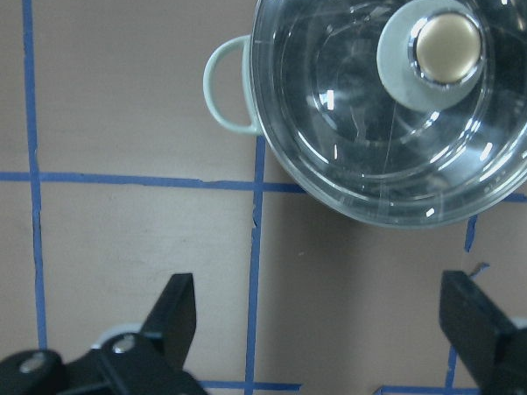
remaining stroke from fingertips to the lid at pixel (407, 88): 5 in.
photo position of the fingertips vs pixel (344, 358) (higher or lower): Higher.
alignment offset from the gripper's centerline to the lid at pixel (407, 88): 2 in right, 3 in up.
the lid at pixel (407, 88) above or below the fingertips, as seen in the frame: Above.
